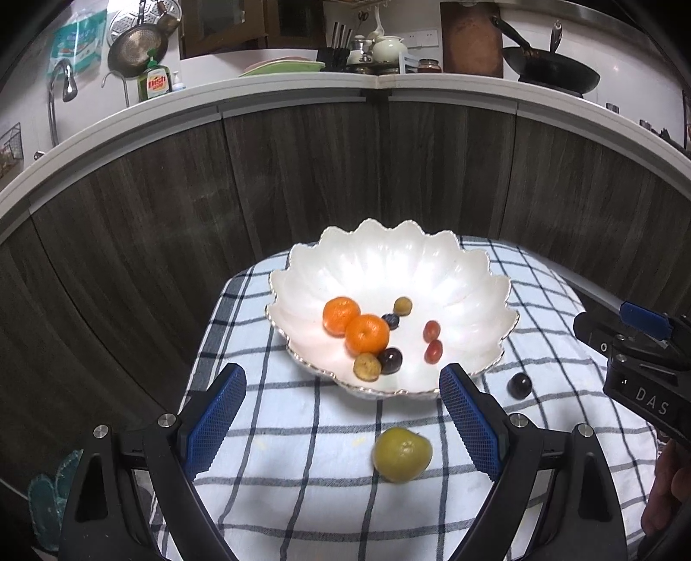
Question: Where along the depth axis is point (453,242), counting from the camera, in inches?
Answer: approx. 13.9 inches

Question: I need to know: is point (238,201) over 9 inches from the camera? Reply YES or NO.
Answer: YES

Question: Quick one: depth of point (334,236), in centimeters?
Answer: approx. 37.7 centimeters

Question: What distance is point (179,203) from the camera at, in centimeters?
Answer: approx. 39.4 centimeters

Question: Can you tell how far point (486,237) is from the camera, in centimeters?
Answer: approx. 59.0 centimeters

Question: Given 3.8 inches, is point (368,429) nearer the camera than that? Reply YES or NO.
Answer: NO

